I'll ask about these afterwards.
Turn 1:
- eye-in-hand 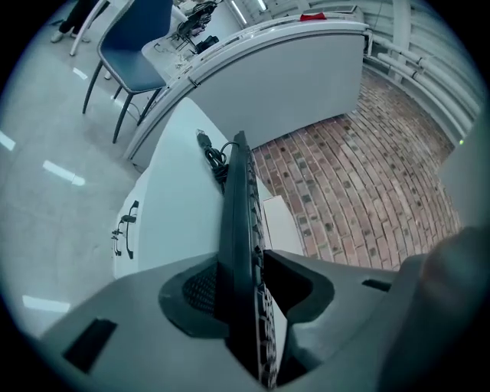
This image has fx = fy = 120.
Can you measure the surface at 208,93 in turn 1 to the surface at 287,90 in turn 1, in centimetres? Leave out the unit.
37
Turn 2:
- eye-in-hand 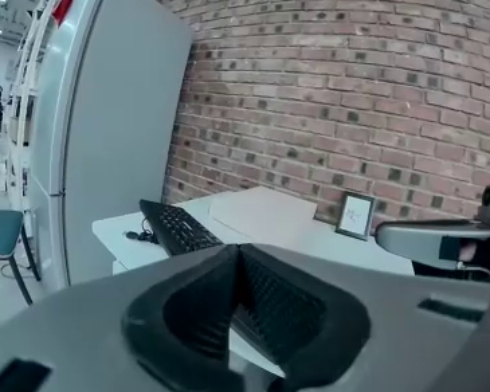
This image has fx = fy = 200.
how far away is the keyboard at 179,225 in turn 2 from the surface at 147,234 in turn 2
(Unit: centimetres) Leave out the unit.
8
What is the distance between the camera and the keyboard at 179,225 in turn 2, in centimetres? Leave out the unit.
43
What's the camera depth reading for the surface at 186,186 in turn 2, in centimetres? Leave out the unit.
105
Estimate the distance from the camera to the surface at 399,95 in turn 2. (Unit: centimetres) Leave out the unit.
58
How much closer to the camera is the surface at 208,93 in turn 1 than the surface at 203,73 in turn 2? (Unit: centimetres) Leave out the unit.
50
